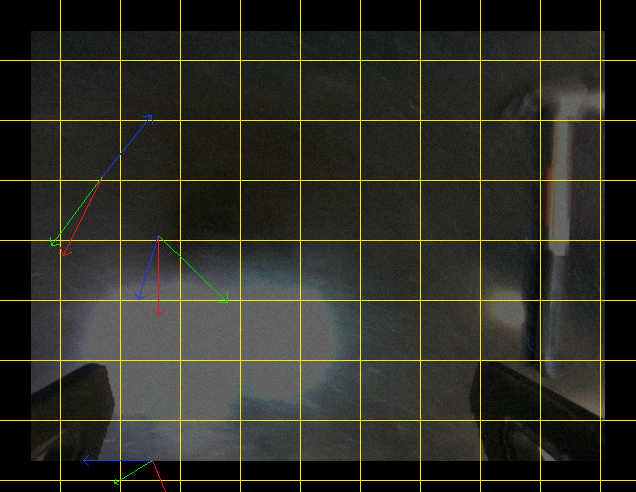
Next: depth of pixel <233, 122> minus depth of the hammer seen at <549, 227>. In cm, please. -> -5.0
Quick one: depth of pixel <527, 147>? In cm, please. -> 24.3
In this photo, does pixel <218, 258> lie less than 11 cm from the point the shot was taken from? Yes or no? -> No.
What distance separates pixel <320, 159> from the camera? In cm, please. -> 21.4
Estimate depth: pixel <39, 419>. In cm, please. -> 6.8
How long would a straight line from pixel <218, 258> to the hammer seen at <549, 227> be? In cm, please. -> 20.2
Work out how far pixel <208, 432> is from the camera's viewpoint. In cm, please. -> 21.5
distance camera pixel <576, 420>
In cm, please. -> 7.0
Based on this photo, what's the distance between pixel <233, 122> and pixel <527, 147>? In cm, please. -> 17.4
